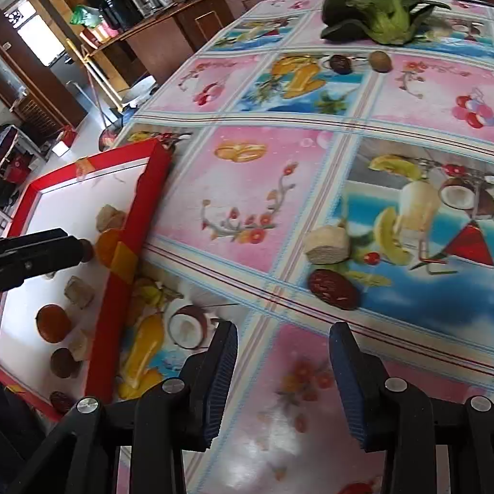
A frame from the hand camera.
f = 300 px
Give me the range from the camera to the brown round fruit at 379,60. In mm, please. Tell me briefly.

Along the camera's viewing axis, the brown round fruit at 379,60 is 231 mm out.

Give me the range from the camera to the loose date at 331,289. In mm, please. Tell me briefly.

Along the camera's viewing axis, the loose date at 331,289 is 151 mm out.

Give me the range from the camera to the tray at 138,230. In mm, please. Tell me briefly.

Along the camera's viewing axis, the tray at 138,230 is 221 mm out.

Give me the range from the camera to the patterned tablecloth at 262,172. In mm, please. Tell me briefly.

Along the camera's viewing axis, the patterned tablecloth at 262,172 is 225 mm out.

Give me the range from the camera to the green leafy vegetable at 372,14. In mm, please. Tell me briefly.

Along the camera's viewing axis, the green leafy vegetable at 372,14 is 230 mm out.

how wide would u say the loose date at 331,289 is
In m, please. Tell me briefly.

Width-wise, the loose date at 331,289 comes in at 0.017 m.

